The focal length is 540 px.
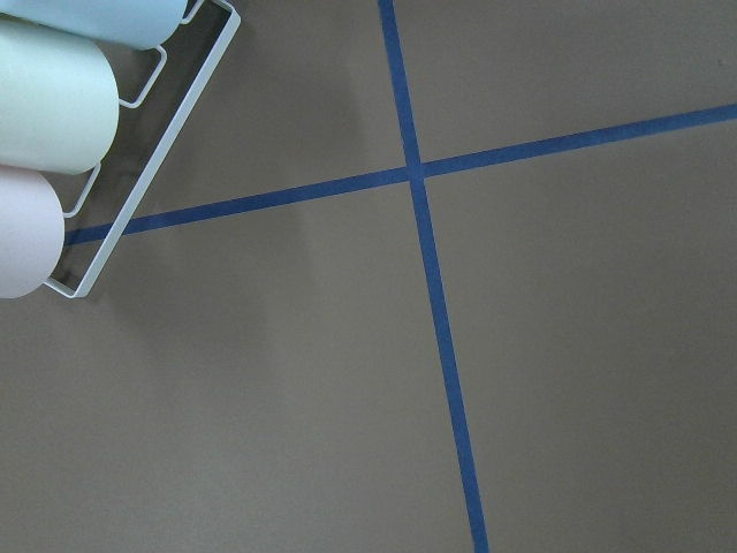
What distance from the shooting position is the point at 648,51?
0.35 metres

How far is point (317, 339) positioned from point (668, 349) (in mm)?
233

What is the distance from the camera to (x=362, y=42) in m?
0.36

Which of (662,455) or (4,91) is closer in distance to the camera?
(4,91)

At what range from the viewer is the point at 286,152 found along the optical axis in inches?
14.44

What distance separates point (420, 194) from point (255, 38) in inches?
6.14

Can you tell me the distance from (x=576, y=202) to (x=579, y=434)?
0.15 m

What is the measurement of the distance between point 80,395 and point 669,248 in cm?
41.7

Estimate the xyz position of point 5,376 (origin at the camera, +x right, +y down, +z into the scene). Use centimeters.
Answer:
(-26.3, 7.0, 38.5)

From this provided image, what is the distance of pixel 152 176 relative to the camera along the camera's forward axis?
37.3 centimetres

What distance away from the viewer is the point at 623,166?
35.0 centimetres

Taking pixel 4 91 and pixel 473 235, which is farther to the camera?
pixel 473 235

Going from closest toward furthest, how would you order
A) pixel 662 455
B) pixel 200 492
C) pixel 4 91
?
1. pixel 4 91
2. pixel 662 455
3. pixel 200 492

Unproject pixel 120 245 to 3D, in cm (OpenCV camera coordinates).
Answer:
(-17.5, -2.4, 37.7)

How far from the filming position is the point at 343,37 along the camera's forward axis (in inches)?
14.26

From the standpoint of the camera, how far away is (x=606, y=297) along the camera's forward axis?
1.158 ft

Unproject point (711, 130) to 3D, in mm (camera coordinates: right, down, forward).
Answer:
(222, -97, 346)

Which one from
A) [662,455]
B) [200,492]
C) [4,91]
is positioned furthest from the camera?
[200,492]

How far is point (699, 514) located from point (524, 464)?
0.12m

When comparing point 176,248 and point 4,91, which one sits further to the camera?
point 176,248

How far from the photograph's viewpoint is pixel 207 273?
37.3 centimetres

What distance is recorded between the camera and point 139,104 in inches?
14.61

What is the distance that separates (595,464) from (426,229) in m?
0.19
